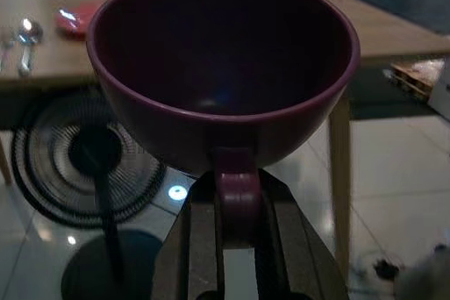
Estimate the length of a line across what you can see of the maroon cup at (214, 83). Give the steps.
Physical size ~ 7.6 cm
Edge pixels: (97, 12), (306, 139)
Size in pixels = sqrt((306 - 97)**2 + (139 - 12)**2) = 245 px
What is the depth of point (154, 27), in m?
0.143
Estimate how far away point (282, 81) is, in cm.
14.9
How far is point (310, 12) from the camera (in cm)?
12.7
